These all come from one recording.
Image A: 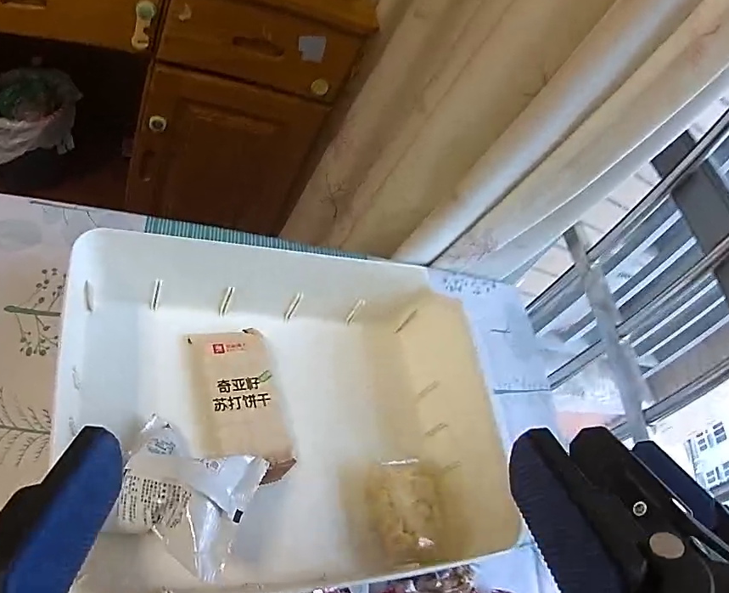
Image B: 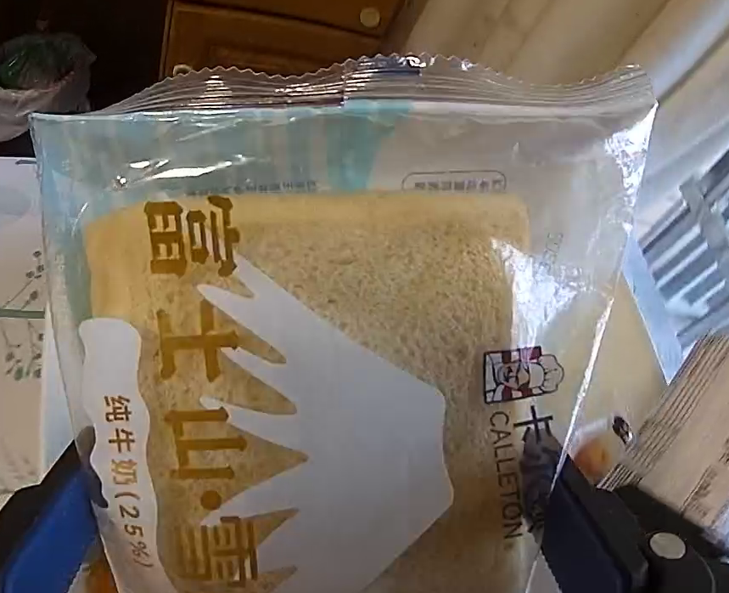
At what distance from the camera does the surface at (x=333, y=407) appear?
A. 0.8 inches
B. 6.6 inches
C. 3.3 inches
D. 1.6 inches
C. 3.3 inches
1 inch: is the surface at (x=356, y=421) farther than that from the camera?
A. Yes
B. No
A. Yes
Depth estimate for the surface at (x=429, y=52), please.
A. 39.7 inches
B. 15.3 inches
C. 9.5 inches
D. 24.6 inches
D. 24.6 inches
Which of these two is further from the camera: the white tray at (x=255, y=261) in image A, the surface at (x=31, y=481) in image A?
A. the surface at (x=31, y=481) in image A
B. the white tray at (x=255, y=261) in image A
B. the white tray at (x=255, y=261) in image A
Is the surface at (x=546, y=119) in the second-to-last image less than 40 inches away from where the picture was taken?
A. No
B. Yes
B. Yes
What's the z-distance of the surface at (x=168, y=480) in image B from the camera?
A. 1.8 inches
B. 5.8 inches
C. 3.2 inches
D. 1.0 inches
C. 3.2 inches
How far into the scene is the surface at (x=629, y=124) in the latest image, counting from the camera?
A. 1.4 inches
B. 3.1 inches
B. 3.1 inches
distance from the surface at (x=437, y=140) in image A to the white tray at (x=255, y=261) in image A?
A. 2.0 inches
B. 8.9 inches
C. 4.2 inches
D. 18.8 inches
B. 8.9 inches
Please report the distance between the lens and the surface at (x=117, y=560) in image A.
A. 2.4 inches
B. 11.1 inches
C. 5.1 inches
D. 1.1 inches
B. 11.1 inches
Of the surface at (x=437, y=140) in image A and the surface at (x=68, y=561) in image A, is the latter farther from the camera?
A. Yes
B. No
B. No
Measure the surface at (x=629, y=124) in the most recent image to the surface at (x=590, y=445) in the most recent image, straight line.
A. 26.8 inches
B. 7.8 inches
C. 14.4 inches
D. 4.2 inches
B. 7.8 inches
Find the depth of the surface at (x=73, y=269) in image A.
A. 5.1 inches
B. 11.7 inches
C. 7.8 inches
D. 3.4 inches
B. 11.7 inches
